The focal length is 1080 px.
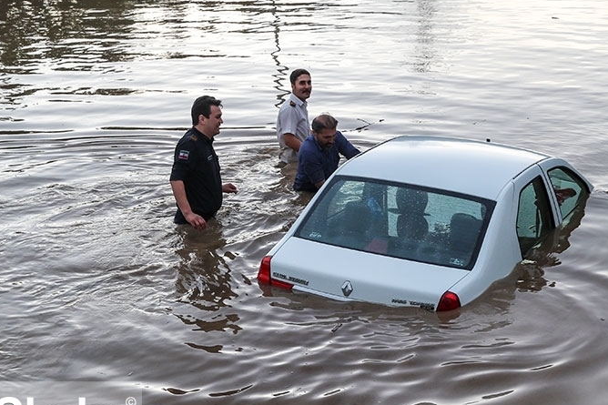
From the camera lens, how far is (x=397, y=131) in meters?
13.6

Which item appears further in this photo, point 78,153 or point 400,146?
point 78,153

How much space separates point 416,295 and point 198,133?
10.2 ft

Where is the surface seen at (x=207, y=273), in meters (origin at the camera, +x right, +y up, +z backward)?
(-0.81, -0.60, -9.16)

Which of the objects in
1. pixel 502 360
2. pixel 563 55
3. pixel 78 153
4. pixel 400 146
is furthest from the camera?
pixel 563 55

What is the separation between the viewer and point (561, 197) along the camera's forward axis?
9.51 m

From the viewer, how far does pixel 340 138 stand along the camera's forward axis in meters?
10.9

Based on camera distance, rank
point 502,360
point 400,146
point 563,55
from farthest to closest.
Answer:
point 563,55 > point 400,146 > point 502,360

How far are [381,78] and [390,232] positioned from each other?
8.81 m

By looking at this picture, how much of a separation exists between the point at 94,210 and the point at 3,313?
2578mm

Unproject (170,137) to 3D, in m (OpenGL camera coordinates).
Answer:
(-1.64, 0.80, -13.38)

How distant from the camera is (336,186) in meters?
8.30

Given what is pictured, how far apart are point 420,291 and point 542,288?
1.63m

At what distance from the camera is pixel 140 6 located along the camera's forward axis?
22822 mm

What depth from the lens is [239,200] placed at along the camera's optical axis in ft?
36.6

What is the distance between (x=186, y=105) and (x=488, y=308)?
815 cm

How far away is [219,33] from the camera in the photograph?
65.5 ft

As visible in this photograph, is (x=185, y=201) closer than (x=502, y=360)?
No

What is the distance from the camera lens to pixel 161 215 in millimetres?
10551

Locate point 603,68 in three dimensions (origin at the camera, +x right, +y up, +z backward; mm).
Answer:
(4762, 2125, -16865)

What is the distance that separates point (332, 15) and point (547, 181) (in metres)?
13.2

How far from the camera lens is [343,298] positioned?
25.0 feet
